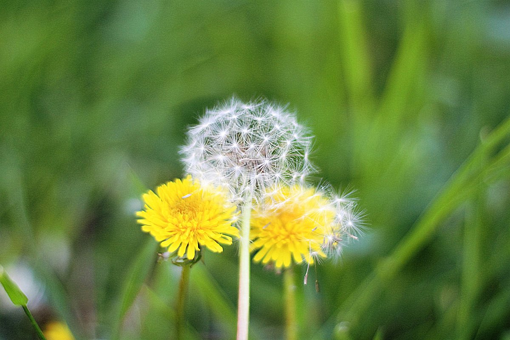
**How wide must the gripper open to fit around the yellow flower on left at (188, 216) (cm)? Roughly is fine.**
approximately 3 centimeters

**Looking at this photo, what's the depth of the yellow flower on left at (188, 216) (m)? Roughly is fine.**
approximately 0.23 meters

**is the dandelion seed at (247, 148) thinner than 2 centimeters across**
no

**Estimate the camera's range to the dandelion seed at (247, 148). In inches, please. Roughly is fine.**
approximately 10 inches

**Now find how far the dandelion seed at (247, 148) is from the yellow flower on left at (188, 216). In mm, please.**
approximately 37 millimeters

